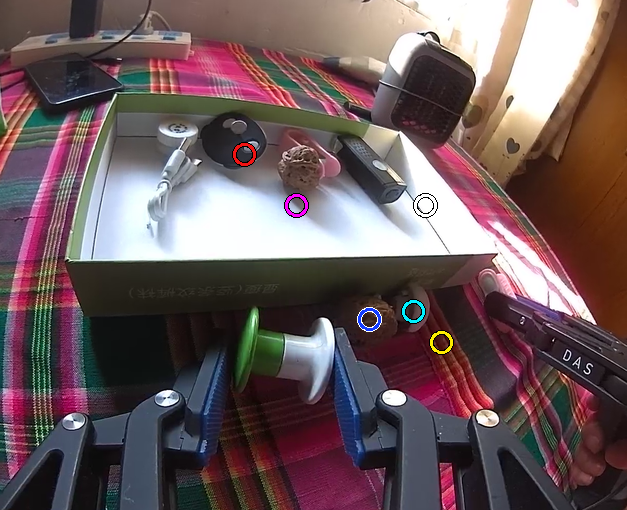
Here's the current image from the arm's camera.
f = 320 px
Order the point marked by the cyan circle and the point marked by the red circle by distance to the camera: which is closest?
That would be the point marked by the cyan circle.

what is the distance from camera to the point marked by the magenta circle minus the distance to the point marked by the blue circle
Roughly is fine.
68 mm, approximately.

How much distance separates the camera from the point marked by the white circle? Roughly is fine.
Roughly 253 mm.

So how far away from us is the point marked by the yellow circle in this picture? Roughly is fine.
I'd estimate 173 mm.

